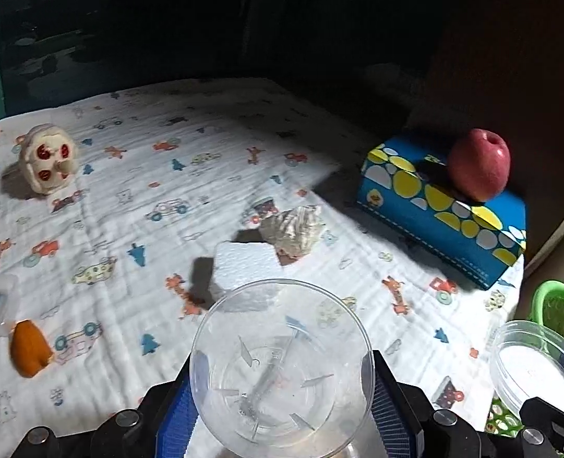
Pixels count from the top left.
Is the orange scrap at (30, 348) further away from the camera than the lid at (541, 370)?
yes
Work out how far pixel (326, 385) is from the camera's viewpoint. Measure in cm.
10.0 centimeters
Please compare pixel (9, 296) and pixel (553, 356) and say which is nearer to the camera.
pixel (553, 356)
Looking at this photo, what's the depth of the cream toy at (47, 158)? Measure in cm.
30.4 centimeters
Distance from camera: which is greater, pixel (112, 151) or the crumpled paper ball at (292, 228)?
pixel (112, 151)
